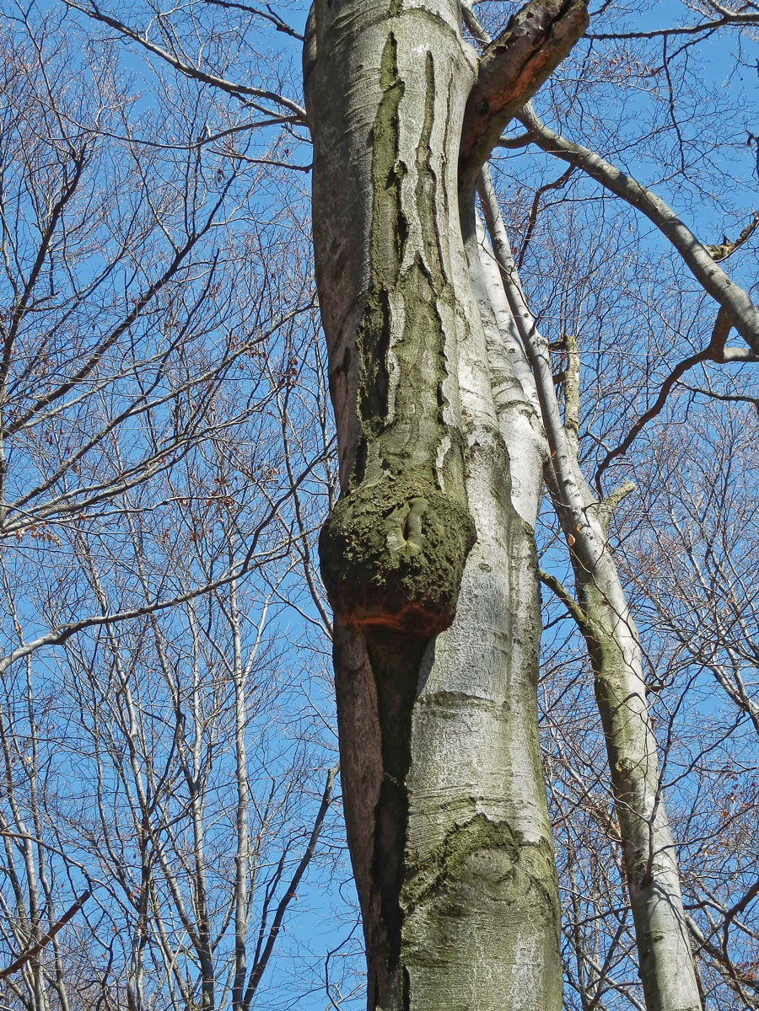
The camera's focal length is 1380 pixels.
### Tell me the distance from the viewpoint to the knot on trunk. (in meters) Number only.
3.10

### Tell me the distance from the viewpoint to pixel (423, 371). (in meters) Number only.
3.38

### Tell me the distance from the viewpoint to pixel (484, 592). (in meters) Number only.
3.33

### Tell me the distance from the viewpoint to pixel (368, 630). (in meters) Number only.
3.18

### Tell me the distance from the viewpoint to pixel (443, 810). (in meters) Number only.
3.04

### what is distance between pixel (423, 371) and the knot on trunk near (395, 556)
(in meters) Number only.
0.53

